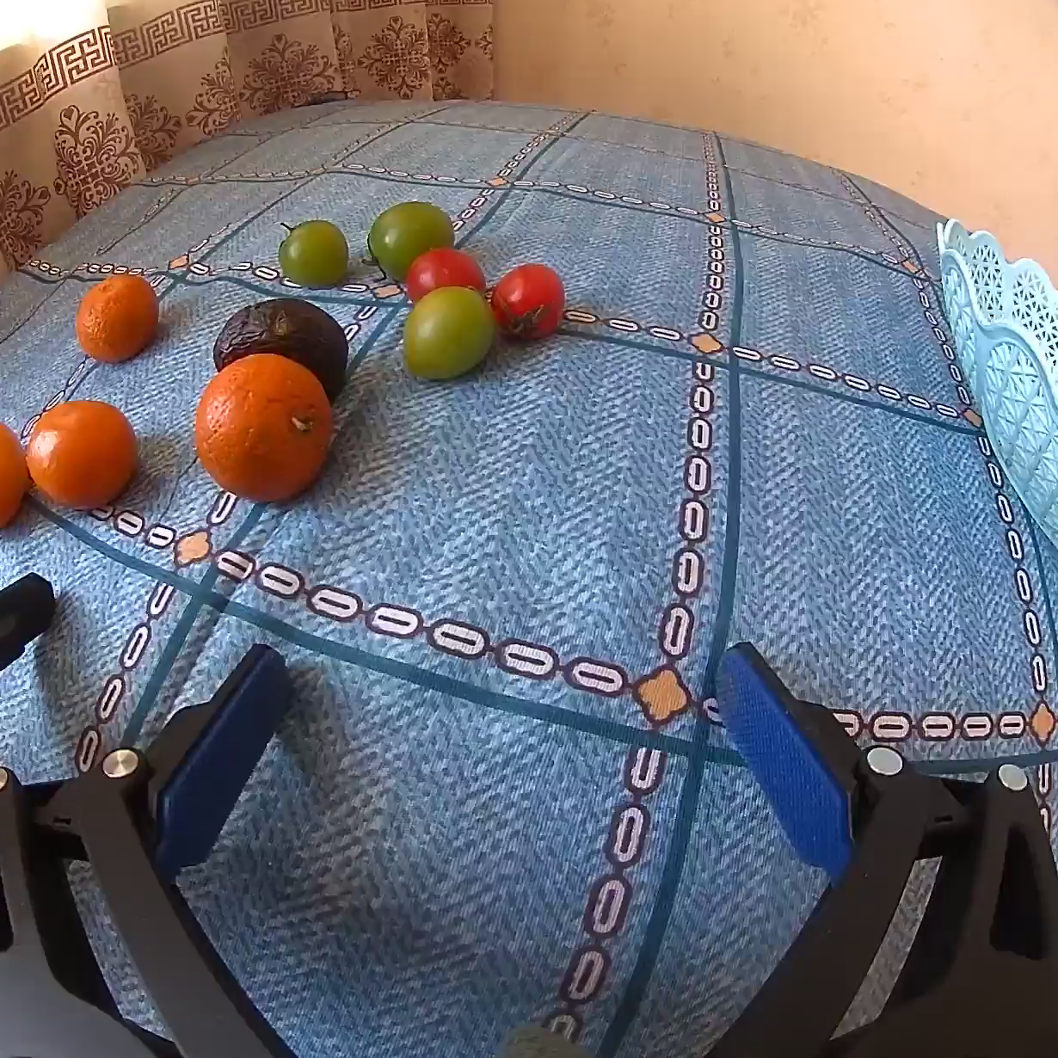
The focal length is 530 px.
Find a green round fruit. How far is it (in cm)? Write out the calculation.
Position in the image: (447, 337)
Endpoints: (404, 332), (495, 332)
Size in pixels = 495 − 404 = 91 px
Actual size ≈ 2.8 cm
Depth = focal length × actual size / size in pixels = 530 × 2.8 / 91 = 16.3 cm
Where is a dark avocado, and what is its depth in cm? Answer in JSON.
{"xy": [289, 326], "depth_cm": 13.4}
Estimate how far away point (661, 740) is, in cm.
10.0
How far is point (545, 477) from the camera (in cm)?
14.1
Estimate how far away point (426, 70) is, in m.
0.613
